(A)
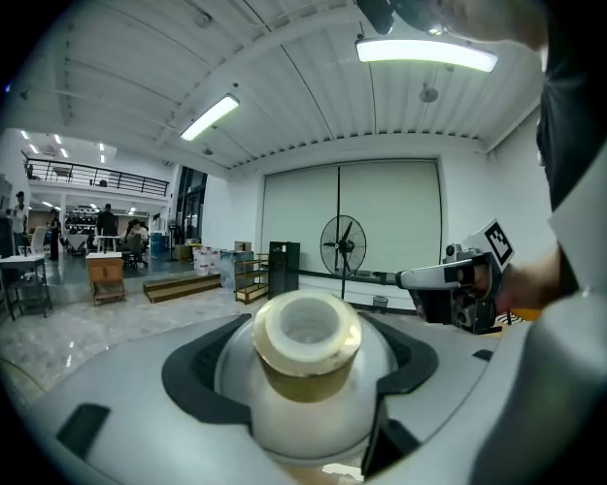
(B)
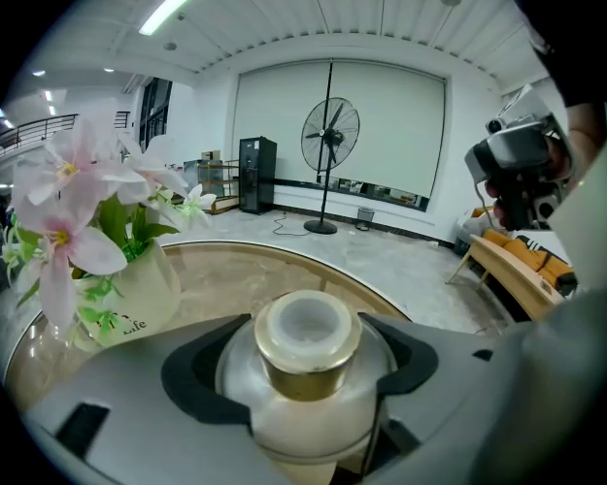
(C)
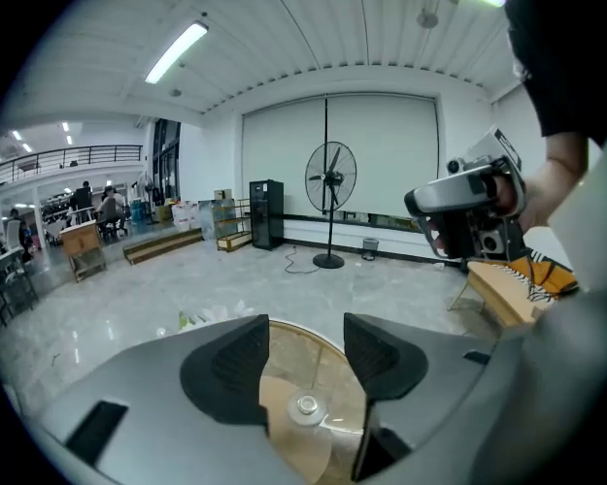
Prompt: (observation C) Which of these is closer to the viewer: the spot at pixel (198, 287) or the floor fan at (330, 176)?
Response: the spot at pixel (198, 287)

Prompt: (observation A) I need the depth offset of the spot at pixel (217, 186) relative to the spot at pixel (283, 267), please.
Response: 5.2 feet

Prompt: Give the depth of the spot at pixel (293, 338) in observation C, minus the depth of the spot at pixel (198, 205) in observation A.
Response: -15.3 feet

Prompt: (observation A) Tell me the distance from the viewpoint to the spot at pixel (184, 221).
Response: 17.4 feet

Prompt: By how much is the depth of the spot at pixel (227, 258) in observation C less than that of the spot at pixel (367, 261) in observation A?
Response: 1.4 feet

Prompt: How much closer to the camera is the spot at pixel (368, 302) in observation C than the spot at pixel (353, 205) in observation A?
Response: 4.4 feet

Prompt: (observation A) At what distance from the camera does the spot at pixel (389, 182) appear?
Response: 7.3 feet

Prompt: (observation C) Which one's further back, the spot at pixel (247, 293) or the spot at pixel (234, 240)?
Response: the spot at pixel (234, 240)

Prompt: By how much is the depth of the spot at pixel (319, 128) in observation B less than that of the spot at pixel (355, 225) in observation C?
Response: 2.7 feet

